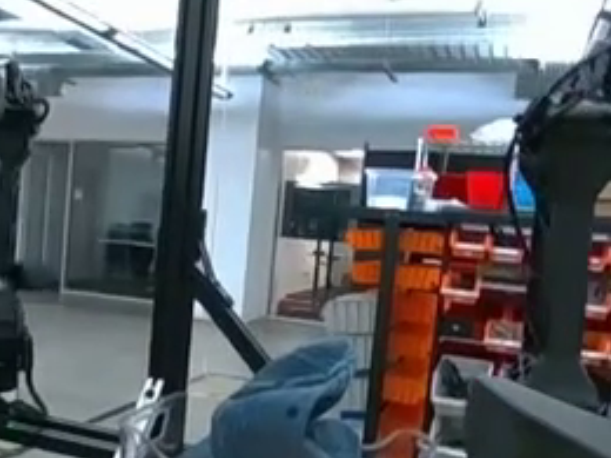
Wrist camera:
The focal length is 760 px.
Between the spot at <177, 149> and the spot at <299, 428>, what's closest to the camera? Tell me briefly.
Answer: The spot at <299, 428>, by the look of it.
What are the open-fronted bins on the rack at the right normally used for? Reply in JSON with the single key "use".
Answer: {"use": "storing and sorting small parts"}
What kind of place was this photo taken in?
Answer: An indoor workshop or lab
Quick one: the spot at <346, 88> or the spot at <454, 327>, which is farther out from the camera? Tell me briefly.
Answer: The spot at <346, 88> sits farther back.
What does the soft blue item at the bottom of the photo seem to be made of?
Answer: Fabric
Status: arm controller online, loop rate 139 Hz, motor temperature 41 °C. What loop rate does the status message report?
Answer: The reported loop rate is 139 Hz.
